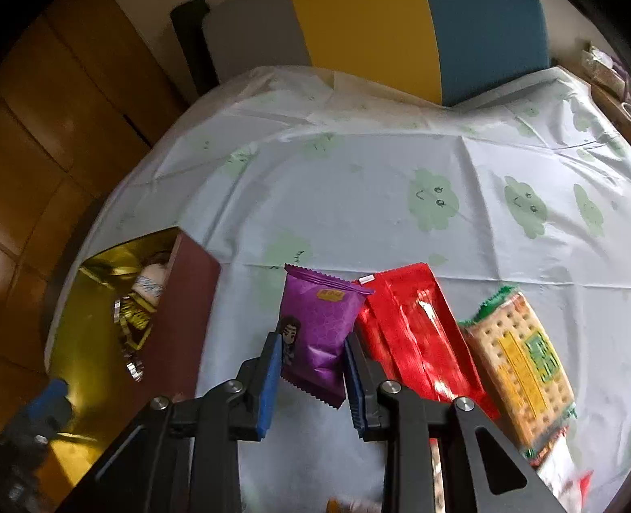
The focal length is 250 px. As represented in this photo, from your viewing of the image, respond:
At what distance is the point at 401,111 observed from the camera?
1.682ft

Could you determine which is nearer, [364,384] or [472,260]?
[364,384]

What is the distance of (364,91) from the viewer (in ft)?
1.832

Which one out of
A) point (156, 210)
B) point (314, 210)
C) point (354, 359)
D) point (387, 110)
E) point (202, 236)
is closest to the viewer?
point (354, 359)

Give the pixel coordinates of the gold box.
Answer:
(90, 347)

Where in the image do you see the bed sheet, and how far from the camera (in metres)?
(353, 193), 0.207 metres

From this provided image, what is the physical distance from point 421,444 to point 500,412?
0.095m

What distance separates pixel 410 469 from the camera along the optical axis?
0.039m

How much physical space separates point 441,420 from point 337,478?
92mm

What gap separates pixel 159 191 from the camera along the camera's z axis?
0.339 meters

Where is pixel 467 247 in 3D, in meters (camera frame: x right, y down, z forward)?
(0.110, -0.008, 0.156)

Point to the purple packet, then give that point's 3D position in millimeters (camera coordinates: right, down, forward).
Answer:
[318, 334], at (2, 34, 104)

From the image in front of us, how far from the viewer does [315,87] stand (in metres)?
0.572

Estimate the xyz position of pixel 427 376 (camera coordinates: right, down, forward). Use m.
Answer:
(0.060, 0.063, 0.112)

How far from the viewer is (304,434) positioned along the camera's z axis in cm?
12.2

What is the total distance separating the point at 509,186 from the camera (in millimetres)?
168

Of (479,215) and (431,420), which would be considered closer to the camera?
(431,420)

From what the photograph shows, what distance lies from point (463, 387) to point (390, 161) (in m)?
0.197

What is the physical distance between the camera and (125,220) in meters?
0.349

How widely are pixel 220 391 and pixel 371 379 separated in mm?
53
